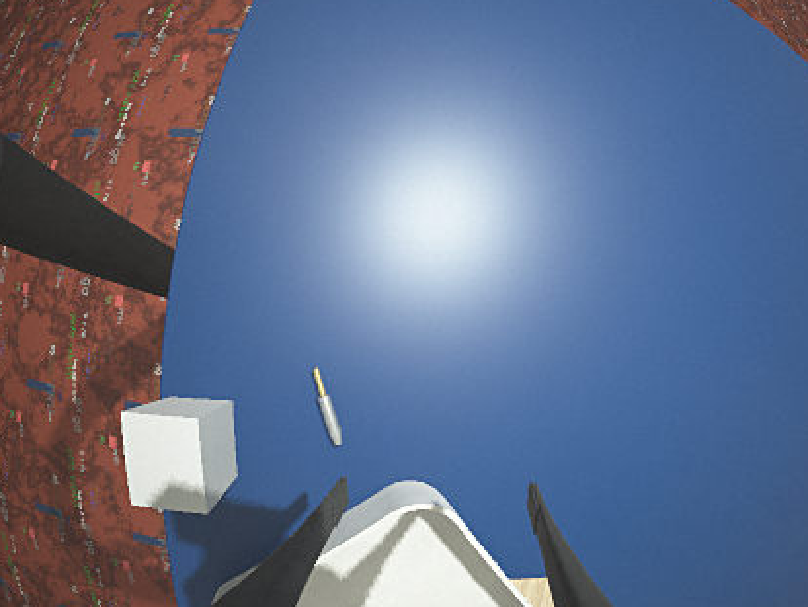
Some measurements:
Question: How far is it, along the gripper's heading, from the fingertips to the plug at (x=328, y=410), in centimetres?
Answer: About 9.1 cm along the axis.

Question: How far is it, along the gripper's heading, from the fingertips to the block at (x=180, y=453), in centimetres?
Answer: About 1.0 cm along the axis.

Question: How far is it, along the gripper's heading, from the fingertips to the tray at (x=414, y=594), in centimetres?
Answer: About 8.6 cm along the axis.

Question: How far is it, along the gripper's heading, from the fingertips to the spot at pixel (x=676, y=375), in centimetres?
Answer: About 17.8 cm along the axis.

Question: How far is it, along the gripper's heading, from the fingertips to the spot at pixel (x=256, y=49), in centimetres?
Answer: About 12.2 cm along the axis.

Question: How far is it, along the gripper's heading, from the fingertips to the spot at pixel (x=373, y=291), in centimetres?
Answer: About 12.0 cm along the axis.

